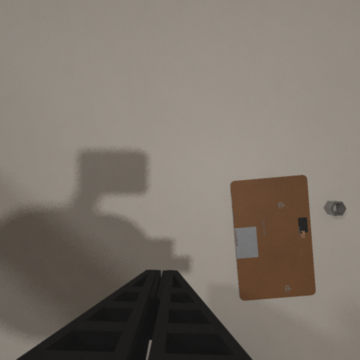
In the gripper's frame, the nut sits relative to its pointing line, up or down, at 0.03 metres up.
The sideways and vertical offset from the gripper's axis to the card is 0.07 metres right and 0.01 metres up.
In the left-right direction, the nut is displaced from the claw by 0.12 metres right.
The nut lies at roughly 0.13 metres from the camera.
